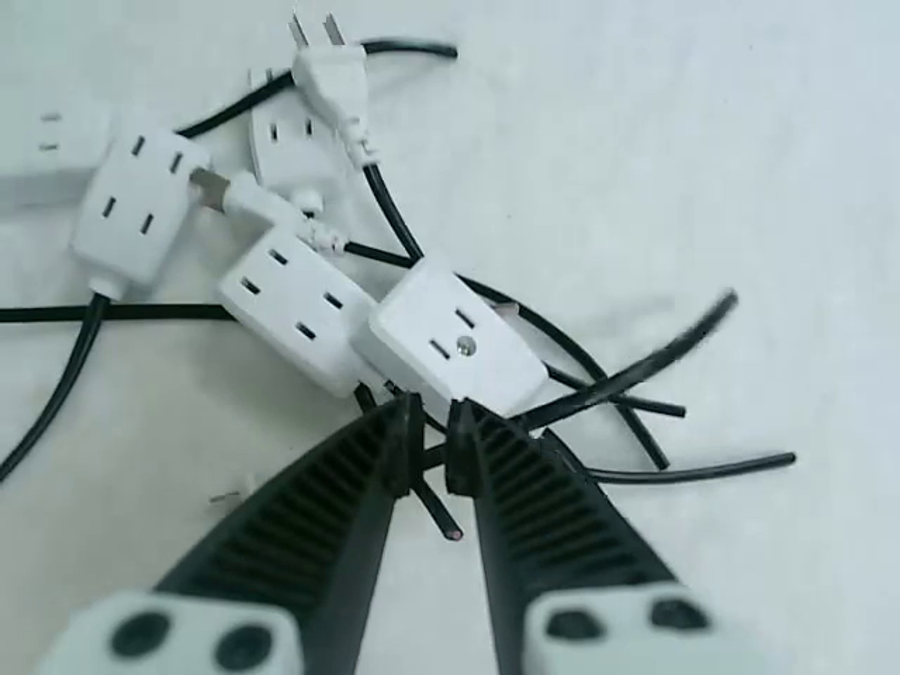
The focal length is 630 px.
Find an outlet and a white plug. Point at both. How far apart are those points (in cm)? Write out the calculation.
Outlet: pixel (283, 288), depth ~ 18.8 cm
White plug: pixel (432, 336), depth ~ 17.4 cm
Gap across the image ~ 4.7 cm
Depth gap = 18.8 - 17.4 = 1.4 cm
Straight-line distance = sqrt(gap across the image**2 + depth gap**2) = sqrt(4.7**2 + 1.4**2) = 4.9 cm
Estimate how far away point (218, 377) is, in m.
0.202
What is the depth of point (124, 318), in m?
0.208
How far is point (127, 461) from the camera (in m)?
0.194
